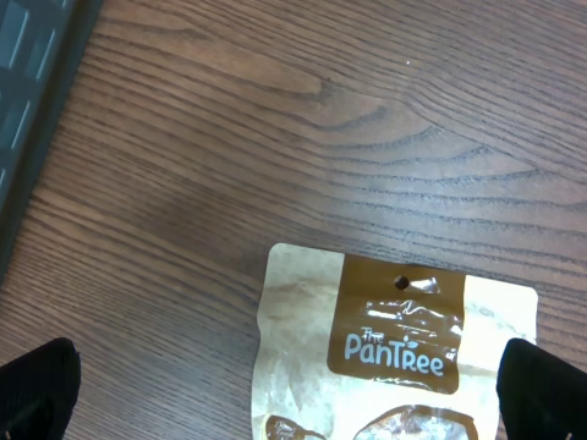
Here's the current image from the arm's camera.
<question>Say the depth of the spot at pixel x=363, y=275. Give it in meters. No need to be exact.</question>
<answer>The depth is 0.23m.</answer>
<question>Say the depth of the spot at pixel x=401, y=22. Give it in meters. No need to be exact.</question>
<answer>The depth is 0.23m.</answer>
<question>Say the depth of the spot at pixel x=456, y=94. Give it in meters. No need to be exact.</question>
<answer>The depth is 0.23m.</answer>
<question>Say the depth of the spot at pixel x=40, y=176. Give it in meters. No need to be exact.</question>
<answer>The depth is 0.24m.</answer>
